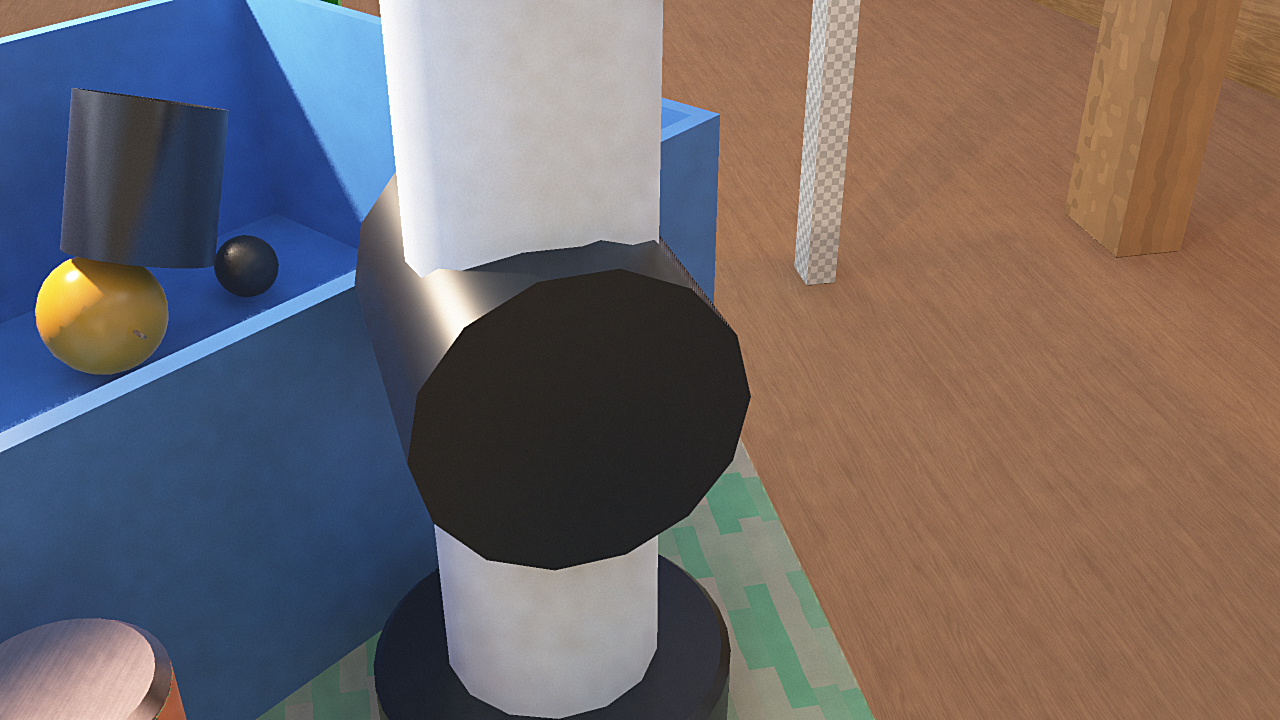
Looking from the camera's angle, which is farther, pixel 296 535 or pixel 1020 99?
pixel 1020 99

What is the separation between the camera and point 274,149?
2.945 feet

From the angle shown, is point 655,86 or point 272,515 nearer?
point 655,86

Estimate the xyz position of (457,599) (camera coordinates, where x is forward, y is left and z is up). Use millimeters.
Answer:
(467, 67, -88)

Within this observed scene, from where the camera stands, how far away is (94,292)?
701mm

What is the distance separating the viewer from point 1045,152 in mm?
3087

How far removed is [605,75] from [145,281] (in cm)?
45.8

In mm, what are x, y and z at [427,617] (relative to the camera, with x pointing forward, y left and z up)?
(524, 88, -106)

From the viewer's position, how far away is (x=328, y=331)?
1.584 feet

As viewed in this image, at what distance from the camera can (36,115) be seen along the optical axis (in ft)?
2.52

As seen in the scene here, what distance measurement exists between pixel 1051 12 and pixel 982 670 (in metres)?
3.00

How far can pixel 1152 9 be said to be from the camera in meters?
2.39

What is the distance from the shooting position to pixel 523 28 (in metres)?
0.34

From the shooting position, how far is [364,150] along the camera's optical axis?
32.63 inches

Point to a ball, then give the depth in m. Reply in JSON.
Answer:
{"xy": [246, 266], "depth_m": 0.799}

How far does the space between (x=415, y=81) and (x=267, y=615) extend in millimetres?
249

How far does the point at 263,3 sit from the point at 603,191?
0.55 metres

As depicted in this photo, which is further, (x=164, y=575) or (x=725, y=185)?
(x=725, y=185)
